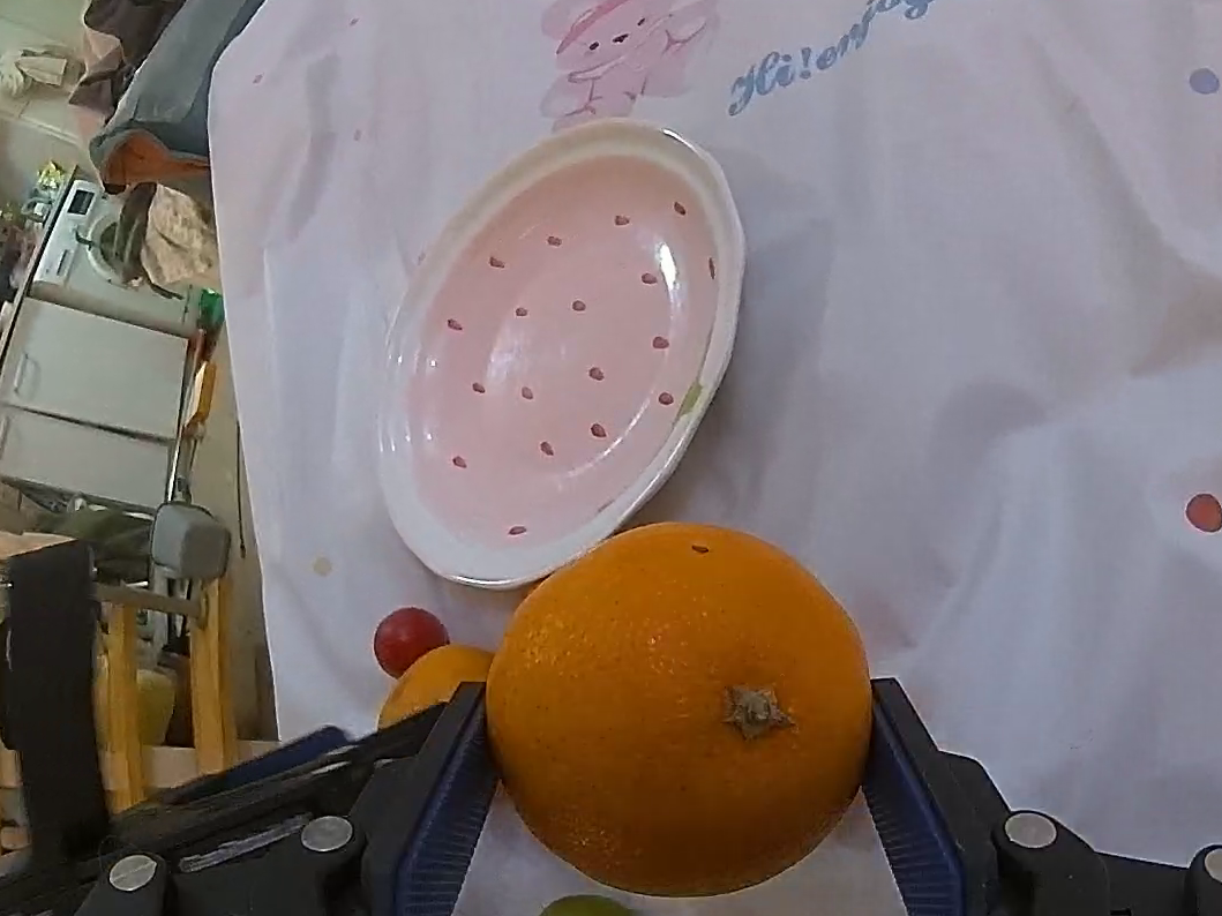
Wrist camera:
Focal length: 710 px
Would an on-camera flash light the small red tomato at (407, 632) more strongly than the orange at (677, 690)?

no

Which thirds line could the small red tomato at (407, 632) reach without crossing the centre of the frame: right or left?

left

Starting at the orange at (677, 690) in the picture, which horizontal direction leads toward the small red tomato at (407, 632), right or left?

left

